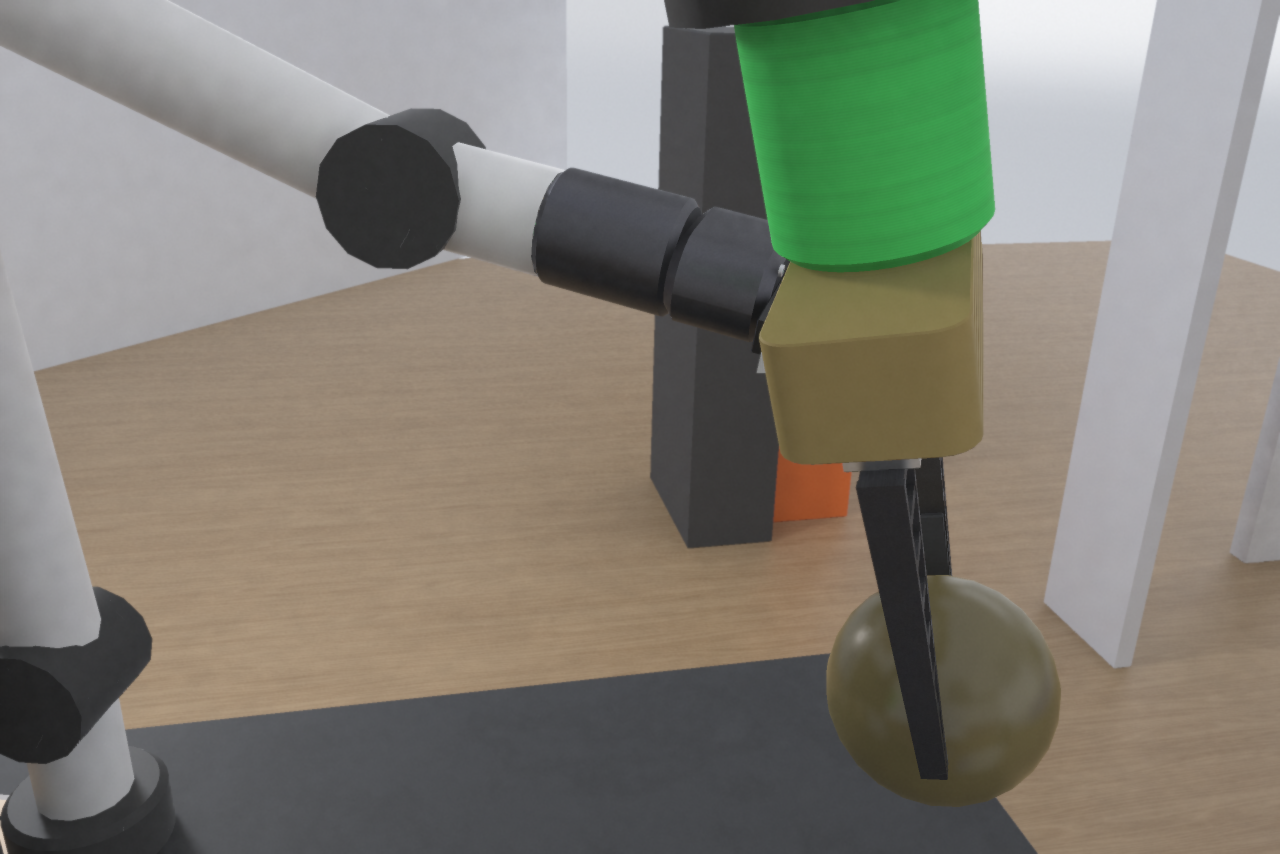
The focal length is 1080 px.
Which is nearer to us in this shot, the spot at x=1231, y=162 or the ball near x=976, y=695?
ball near x=976, y=695
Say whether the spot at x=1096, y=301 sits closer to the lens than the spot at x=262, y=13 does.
no
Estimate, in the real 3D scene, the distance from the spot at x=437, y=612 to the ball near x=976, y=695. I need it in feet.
6.4
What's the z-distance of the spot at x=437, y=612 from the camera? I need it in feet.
7.1
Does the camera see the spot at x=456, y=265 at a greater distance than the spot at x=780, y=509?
yes
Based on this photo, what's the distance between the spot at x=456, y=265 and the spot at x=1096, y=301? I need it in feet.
9.0
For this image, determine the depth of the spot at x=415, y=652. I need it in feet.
6.7
